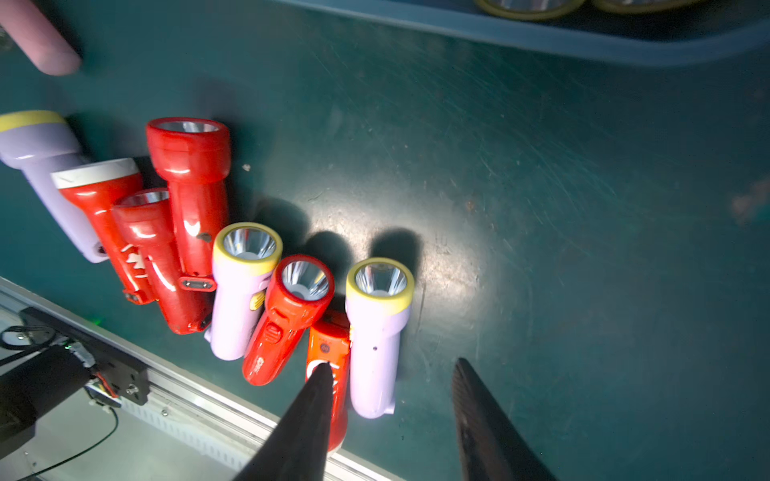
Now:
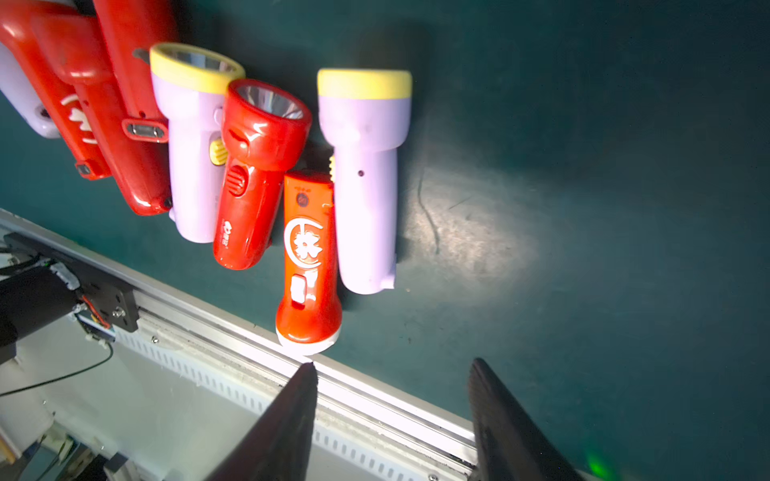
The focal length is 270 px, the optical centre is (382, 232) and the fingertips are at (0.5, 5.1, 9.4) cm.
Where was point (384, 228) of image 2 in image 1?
[389, 379]
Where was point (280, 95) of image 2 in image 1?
[309, 263]
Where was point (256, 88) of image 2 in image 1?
[293, 263]
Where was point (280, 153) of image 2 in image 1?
[310, 320]
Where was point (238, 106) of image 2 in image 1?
[283, 296]
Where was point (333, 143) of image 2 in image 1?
[354, 327]
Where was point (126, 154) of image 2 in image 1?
[175, 294]
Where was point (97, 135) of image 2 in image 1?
[151, 276]
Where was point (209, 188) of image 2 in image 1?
[245, 325]
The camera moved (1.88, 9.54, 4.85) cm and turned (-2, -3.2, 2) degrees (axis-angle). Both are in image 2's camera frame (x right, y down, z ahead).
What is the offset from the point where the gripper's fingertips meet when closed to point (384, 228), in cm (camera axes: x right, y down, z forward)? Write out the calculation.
Same point in image 1: (389, 379)
Lens distortion: small, but non-square pixels can throw off triangulation
Depth ≈ 15.7 cm
Right of the camera = (x - centre x) * depth / focal length = (384 - 382) * 15.7 / 270 = 0.1 cm
Down from the camera = (y - centre y) * depth / focal length = (228 - 232) * 15.7 / 270 = -0.2 cm
From the fingertips = (right, down, depth) - fingertips = (0.1, -0.2, 15.7) - (0.5, 5.1, 9.4) = (-0.4, -5.3, 6.3) cm
Between the fingers? no
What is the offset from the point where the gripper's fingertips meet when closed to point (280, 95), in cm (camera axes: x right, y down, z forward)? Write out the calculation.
Same point in image 1: (309, 263)
Lens distortion: small
Corrected for the turn = (309, 263) rotated by (2, 3.2, -2) degrees = (326, 255)
Parallax in y = 255 - 95 = 160 px
Pixels from centre = 255 - 232 = 23 px
Depth = (focal length * move down - pixels from centre * move ahead) / parallax = (270 * 9.54 - 23 * 4.85) / 160 = (2575.8 - 111.55) / 160 = 2464.25 / 160 = 15.4 cm
Right of the camera ≈ -5.9 cm
Down from the camera ≈ -7.3 cm
From the fingertips = (right, down, depth) - fingertips = (-5.9, -7.3, 15.4) - (0.5, 5.1, 9.4) = (-6.4, -12.4, 6.0) cm
Between the fingers? no
